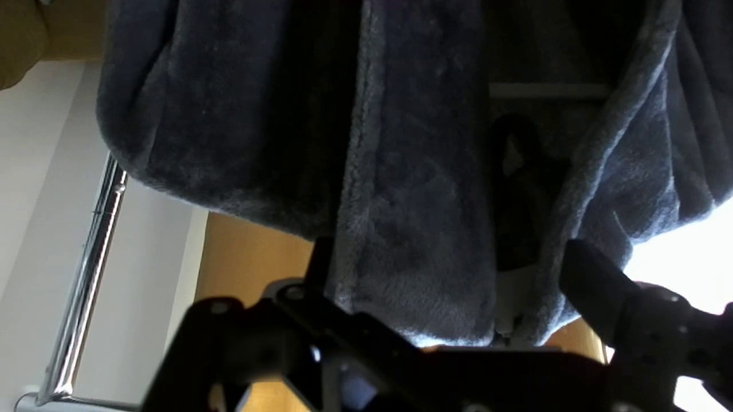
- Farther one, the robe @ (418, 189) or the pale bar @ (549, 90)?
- The pale bar.
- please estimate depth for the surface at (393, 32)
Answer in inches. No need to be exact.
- About 9 in.
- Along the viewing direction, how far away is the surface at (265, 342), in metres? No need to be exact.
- About 0.11 m.
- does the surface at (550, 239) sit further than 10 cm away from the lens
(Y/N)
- Y.
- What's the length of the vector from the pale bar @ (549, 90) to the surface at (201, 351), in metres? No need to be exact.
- About 0.27 m.
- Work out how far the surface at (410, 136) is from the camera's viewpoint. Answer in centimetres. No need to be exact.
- About 21 cm.
